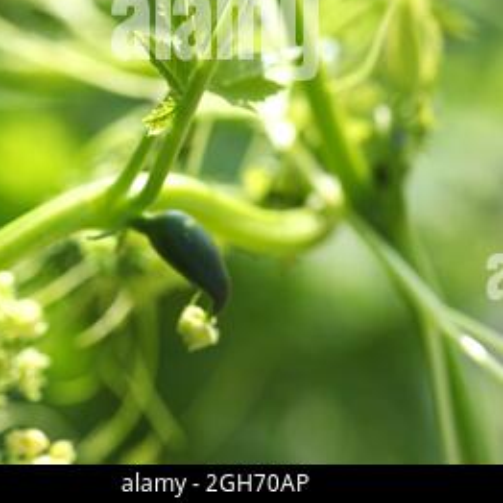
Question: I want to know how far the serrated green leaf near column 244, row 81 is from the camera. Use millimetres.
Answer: Around 327 mm.

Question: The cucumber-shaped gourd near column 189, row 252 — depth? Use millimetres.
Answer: The depth is 336 mm.

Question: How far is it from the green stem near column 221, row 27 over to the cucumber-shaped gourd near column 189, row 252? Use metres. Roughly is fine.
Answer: 0.03 m or so.

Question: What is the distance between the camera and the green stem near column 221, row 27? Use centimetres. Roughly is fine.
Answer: Roughly 32 cm from the viewpoint.

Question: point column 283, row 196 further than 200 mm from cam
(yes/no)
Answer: Yes.

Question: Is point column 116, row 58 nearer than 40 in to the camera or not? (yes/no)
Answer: Yes.

